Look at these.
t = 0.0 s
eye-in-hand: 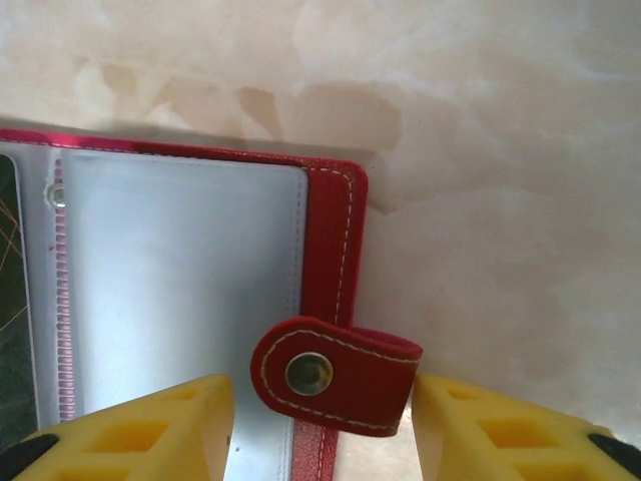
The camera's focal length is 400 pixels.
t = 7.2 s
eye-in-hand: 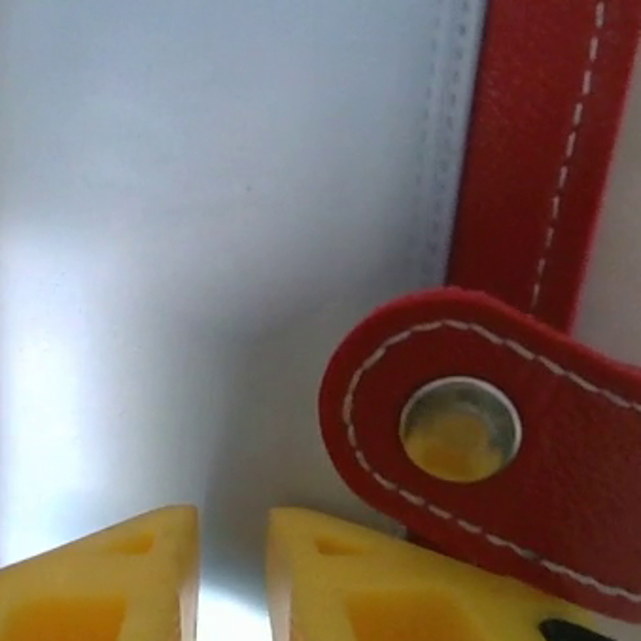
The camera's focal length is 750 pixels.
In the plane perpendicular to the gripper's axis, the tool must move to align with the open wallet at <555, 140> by 29 millimetres to the right and 52 millimetres up.
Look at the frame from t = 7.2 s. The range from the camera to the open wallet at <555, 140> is 69 millimetres.
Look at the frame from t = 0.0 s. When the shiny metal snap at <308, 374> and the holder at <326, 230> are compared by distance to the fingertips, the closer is the shiny metal snap.
